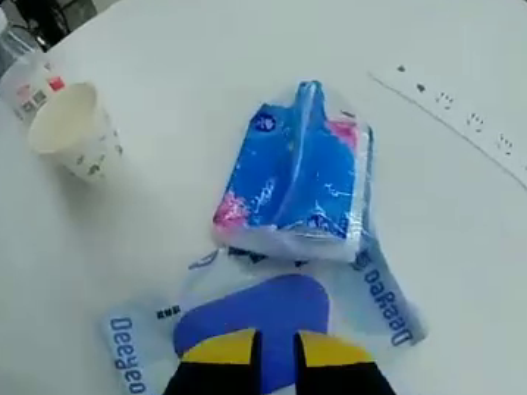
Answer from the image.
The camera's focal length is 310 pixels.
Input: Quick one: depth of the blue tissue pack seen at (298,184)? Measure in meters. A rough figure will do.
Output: around 0.20 m
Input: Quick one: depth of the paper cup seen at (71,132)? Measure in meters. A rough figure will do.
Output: around 0.19 m
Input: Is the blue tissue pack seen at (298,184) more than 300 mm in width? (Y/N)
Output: N
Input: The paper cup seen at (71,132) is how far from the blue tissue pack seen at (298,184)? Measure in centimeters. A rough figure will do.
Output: around 18 cm
